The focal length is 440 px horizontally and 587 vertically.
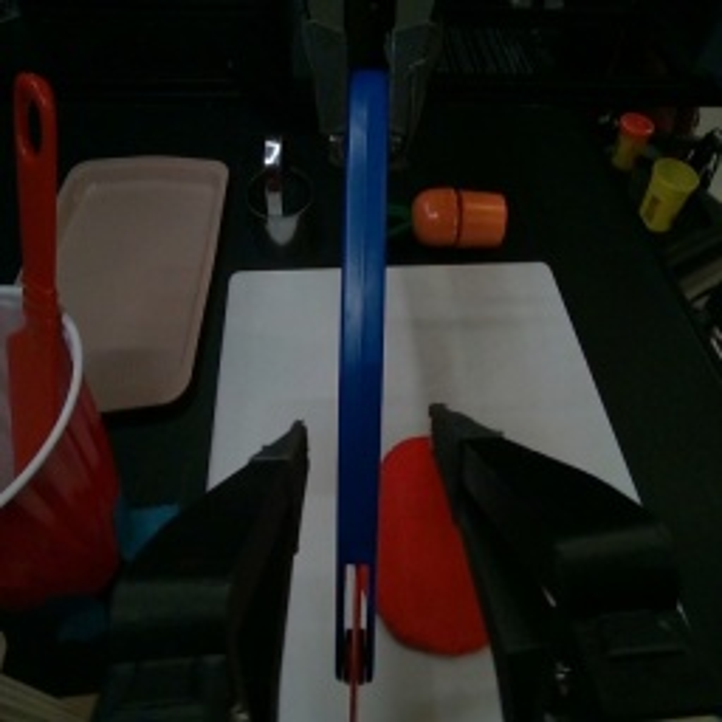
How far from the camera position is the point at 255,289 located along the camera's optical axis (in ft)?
1.167

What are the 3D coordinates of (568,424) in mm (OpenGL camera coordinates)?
(145, -30, -309)

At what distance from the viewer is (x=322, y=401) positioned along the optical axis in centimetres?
30.8

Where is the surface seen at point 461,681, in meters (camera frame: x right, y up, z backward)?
(0.051, -0.122, -0.228)

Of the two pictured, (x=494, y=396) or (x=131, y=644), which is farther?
(x=494, y=396)

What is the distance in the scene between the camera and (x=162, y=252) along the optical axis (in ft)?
1.217

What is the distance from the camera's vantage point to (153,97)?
0.481m

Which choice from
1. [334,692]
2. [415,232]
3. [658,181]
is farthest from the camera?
[658,181]

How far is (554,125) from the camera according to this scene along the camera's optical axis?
0.494 meters

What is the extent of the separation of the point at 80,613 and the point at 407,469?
18.6 centimetres

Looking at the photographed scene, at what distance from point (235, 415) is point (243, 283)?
0.095 m

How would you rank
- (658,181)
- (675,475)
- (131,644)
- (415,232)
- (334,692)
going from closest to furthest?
(131,644) < (334,692) < (675,475) < (415,232) < (658,181)

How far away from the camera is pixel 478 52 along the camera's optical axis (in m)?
0.607

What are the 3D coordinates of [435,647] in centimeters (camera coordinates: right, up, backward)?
(3.8, -10.9, -22.8)

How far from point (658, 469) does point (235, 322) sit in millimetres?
311

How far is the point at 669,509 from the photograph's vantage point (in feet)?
0.932

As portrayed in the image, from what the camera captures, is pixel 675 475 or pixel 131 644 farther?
pixel 675 475

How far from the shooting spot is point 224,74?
49.3cm

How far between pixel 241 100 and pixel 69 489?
0.397 meters

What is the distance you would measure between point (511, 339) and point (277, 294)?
0.610 ft

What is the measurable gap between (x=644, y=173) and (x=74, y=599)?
90.2cm

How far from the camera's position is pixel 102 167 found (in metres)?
0.409
